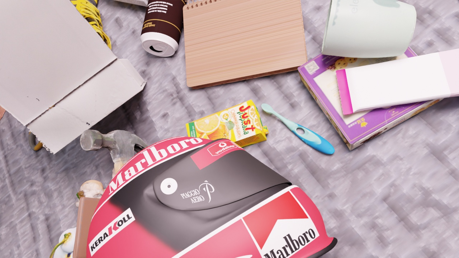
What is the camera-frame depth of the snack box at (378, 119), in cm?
47.9
